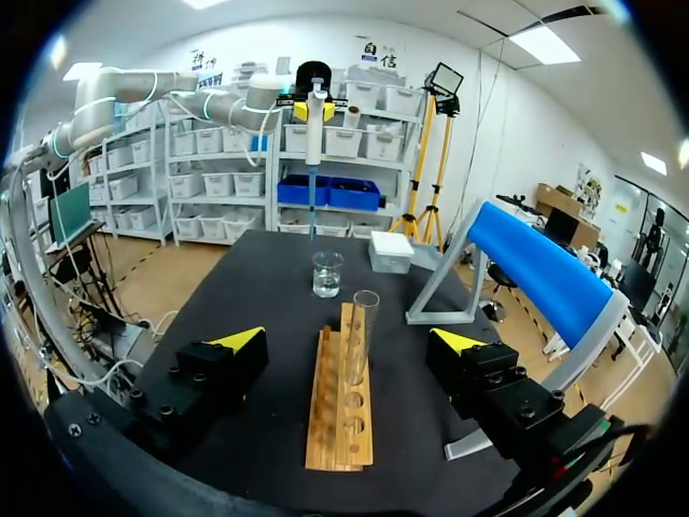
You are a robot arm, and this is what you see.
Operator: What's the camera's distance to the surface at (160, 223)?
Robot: The depth at the surface at (160, 223) is 185 cm.
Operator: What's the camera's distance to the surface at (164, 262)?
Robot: The depth at the surface at (164, 262) is 170 cm.
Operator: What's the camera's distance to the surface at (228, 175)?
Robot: The depth at the surface at (228, 175) is 174 cm.
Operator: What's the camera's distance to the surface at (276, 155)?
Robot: The depth at the surface at (276, 155) is 167 cm.
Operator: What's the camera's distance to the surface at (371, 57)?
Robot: The depth at the surface at (371, 57) is 167 cm.
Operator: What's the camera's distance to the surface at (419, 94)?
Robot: The depth at the surface at (419, 94) is 144 cm.
